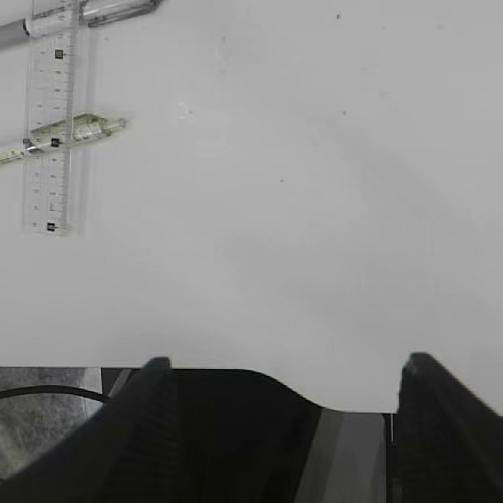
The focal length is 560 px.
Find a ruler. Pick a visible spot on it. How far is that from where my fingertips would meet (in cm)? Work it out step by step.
Where the fingertips would meet: at (284, 370), depth ≈ 12.1 cm
Ruler: at (47, 183), depth ≈ 33.9 cm
Forward = object depth - fingertip depth = 33.9 - 12.1 = 21.8 cm
Right of the fingertips ≈ -14.4 cm
Down from the fingertips ≈ -6.7 cm
Straight-line distance = √(forward² + right² + down²) = √(21.8² + (-14.4)² + (-6.7)²) = 27.0 cm
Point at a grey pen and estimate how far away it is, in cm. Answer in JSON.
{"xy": [8, 33], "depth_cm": 33.3}
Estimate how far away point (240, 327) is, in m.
0.338
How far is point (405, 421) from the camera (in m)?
0.112
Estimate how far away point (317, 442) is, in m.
0.784
